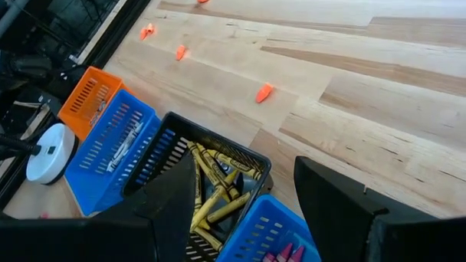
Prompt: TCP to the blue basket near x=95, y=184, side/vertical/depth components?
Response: 20 centimetres left, 16 centimetres down and 21 centimetres forward, relative to the hand.

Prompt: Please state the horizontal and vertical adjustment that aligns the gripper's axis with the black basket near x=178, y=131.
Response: In gripper coordinates, pointing the fingers straight at the black basket near x=178, y=131 calls for a shift of 7 centimetres left and 6 centimetres down.

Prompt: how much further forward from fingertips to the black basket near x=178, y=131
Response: Something like 19 centimetres.

